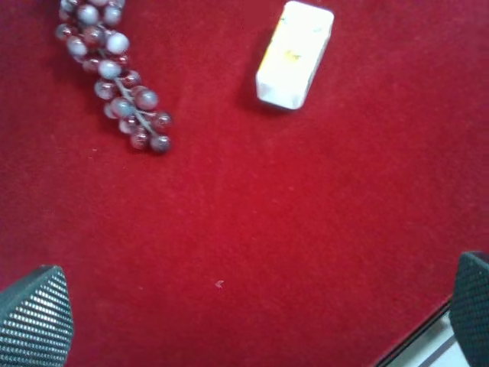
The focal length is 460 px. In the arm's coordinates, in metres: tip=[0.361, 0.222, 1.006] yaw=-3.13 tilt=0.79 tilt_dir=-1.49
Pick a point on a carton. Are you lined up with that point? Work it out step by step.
Carton: pixel (295, 54)
Spot straight below the gripper: (281, 344)
Gap right in the picture ≈ 0.026 m
Gap up in the picture ≈ 0.226 m
Picture right, in the arm's axes = (cos(yaw), sin(yaw)) = (cos(-3.13), sin(-3.13)) = (-1.000, -0.012)
Picture up, in the arm's axes = (-sin(yaw), cos(yaw)) = (0.012, -1.000)
Move = gap right × picture right + gap up × picture up = 0.026 × (-1.000, -0.012) + 0.226 × (0.012, -1.000) = (-0.023, -0.226) m
Goal = tip + move = (0.361, 0.222) + (-0.023, -0.226) = (0.338, -0.004) m
Length of the move = √((-0.023)² + (-0.226)²) = 0.227 m
Lined up (within 0.02 m)? 0.227 ≥ 0.02, so no
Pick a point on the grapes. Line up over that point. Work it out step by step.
Grapes: pixel (111, 73)
Spot straight below the gripper: (281, 344)
Gap right in the picture ≈ -0.132 m
Gap up in the picture ≈ 0.224 m
Picture right, in the arm's axes = (cos(yaw), sin(yaw)) = (cos(-3.13), sin(-3.13)) = (-1.000, -0.012)
Picture up, in the arm's axes = (-sin(yaw), cos(yaw)) = (0.012, -1.000)
Move = gap right × picture right + gap up × picture up = -0.132 × (-1.000, -0.012) + 0.224 × (0.012, -1.000) = (0.135, -0.222) m
Goal = tip + move = (0.361, 0.222) + (0.135, -0.222) = (0.496, 0.000) m
Length of the move = √(0.135² + (-0.222)²) = 0.260 m
Already lined up (within 0.02 m)? 0.260 ≥ 0.02, so no
